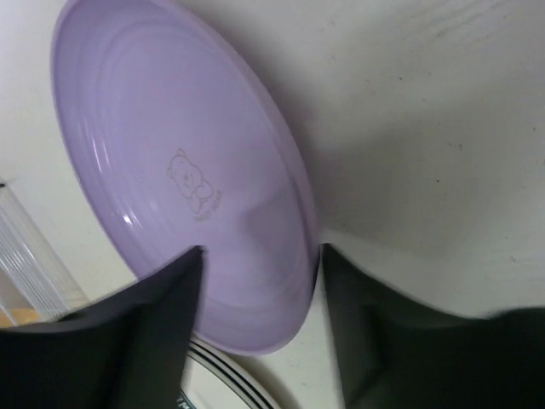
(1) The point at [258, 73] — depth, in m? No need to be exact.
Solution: 0.14m
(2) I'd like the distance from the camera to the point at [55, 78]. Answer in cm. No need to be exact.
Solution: 19cm
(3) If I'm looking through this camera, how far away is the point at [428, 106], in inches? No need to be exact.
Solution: 4in
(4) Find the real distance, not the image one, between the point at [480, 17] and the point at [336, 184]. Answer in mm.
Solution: 75mm
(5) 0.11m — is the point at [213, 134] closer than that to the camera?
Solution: no
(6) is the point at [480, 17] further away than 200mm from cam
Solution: no
